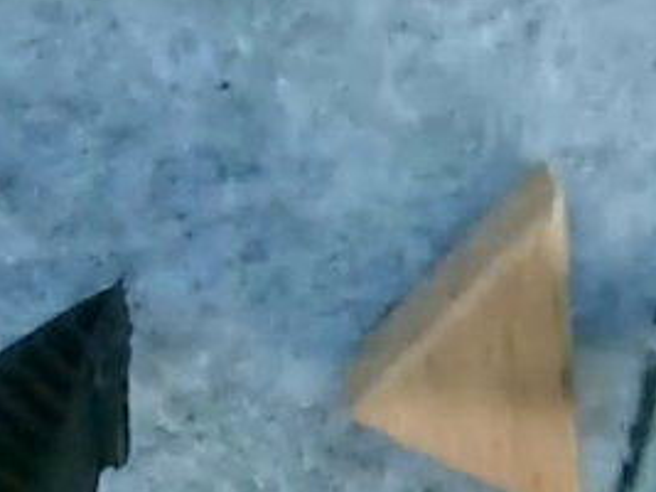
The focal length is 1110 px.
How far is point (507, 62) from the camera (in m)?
0.104
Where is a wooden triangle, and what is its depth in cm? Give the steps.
Position in the image: (463, 372)
Endpoints: (364, 349), (568, 340)
Size in the image = sqrt((568 - 364)^2 + (349 - 340)^2) = 204 px
Real size ≈ 2.1 cm
Depth = focal length * real size / size in the image = 1110 * 2.1 / 204 = 11.4 cm
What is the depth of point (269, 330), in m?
0.120
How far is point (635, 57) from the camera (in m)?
0.104
